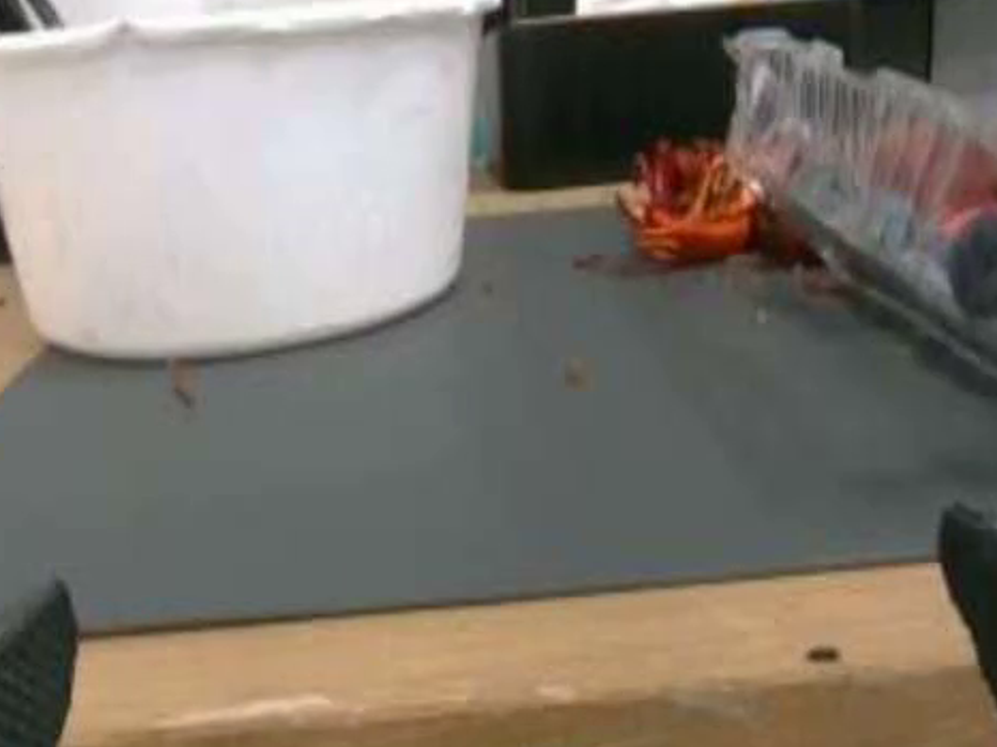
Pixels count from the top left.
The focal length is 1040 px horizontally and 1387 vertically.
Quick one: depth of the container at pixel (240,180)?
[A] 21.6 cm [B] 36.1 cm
[B]
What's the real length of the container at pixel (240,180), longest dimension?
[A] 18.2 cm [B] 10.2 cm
[A]
